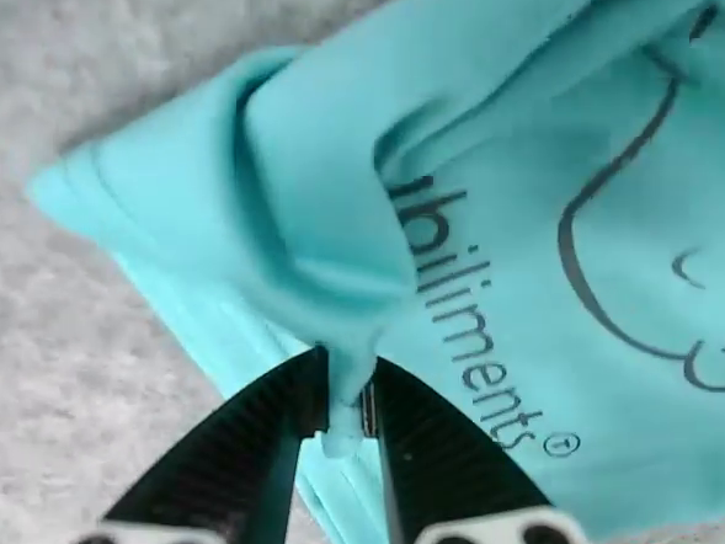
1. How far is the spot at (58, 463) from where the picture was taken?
approx. 18 centimetres
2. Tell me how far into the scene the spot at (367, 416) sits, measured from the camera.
approx. 12 centimetres
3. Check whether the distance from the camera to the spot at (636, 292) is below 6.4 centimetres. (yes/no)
no
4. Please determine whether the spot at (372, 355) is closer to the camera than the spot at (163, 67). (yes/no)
no
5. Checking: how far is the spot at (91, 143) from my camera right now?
approx. 11 centimetres
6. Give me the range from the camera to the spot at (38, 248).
approx. 13 centimetres
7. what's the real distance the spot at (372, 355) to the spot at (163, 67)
approx. 7 centimetres
